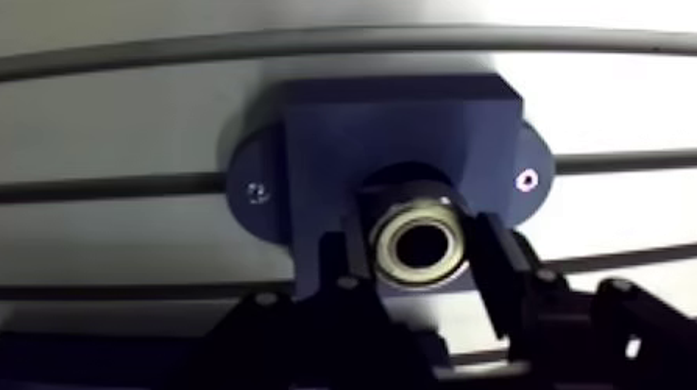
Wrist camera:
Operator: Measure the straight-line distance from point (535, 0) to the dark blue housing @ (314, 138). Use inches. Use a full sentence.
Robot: The real-world distance between point (535, 0) and the dark blue housing @ (314, 138) is approximately 3.5 in.
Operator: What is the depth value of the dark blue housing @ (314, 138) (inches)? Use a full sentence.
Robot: Seen from the camera, the dark blue housing @ (314, 138) lies at a depth of 7.1 in.
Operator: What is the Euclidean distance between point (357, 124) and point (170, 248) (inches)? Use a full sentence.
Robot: As the crow flies, point (357, 124) to point (170, 248) is 3.7 in.
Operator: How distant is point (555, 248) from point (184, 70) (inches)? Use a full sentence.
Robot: In the real scene, point (184, 70) and point (555, 248) are separated by 6.4 in, point to point.
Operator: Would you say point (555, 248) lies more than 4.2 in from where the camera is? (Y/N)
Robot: Y
